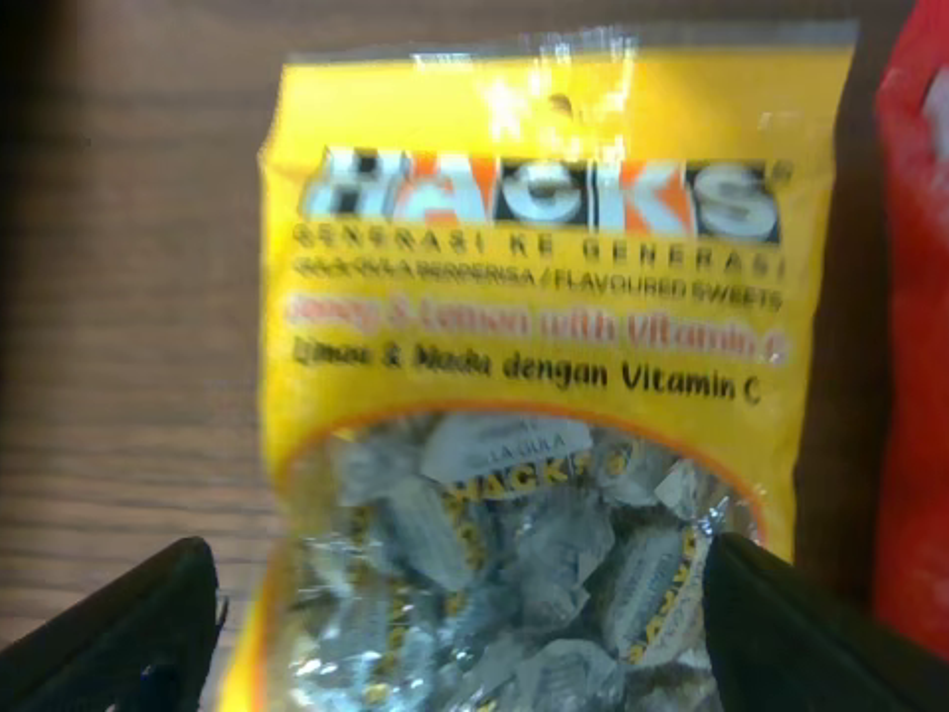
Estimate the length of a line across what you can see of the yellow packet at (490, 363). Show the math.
Real span ≈ 9.7 cm
Endpoints: (265, 347), (805, 387)
Span in pixels = √((805 − 265)² + (387 − 347)²) = 541 px
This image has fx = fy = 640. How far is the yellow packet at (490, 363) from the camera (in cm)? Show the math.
Depth = focal length × real span / span in pixels = 640 × 9.7 / 541 = 11.5 cm
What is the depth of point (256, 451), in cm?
14.6
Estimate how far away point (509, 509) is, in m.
0.108
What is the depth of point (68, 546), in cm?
15.0
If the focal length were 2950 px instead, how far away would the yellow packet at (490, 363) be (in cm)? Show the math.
Depth = focal length × real span / span in pixels = 2950 × 9.7 / 541 = 52.9 cm
